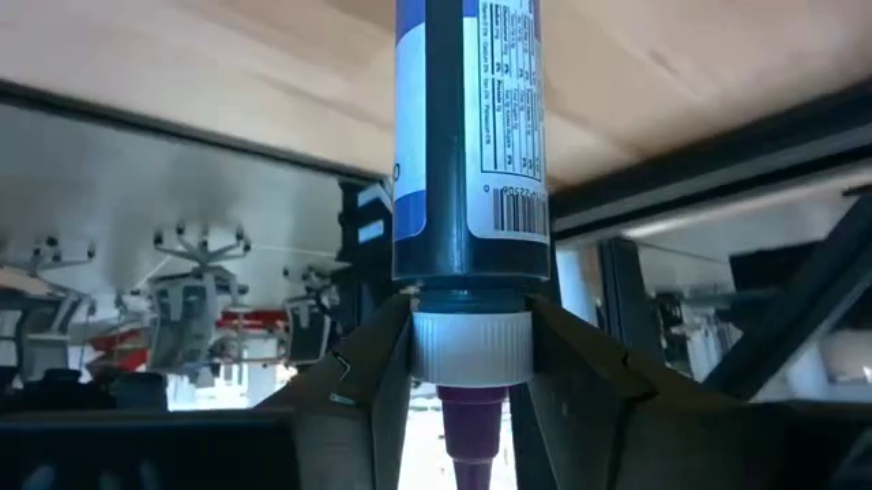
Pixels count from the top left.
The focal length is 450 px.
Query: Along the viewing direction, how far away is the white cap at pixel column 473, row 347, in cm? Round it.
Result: 8 cm
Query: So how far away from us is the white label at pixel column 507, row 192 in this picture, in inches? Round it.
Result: 3 in
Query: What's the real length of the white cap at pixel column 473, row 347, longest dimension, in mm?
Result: 24 mm
